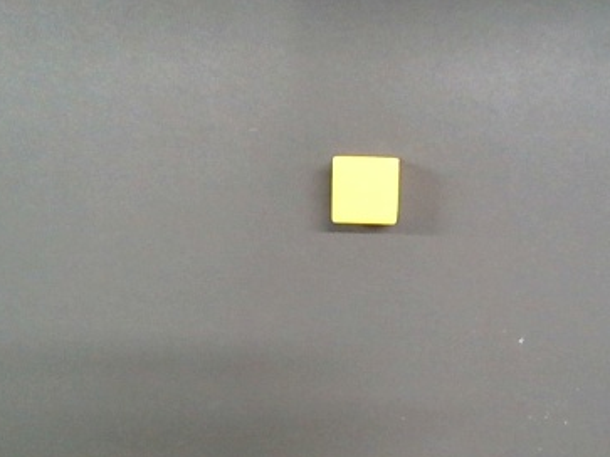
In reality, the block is 5.6 cm wide.
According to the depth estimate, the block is 50.2 cm from the camera.
